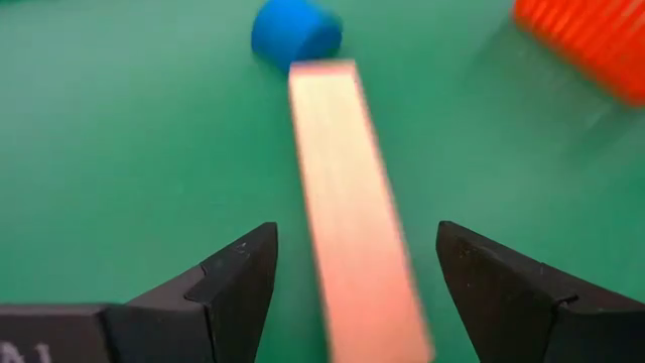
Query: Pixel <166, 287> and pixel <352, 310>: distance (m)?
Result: about 0.06m
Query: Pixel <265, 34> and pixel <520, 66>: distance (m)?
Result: about 0.14m
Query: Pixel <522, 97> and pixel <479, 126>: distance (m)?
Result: about 0.04m
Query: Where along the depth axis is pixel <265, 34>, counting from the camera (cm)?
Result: about 16cm
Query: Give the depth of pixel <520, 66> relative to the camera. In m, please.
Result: about 0.18m
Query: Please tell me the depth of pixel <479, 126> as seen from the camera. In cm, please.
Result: about 16cm
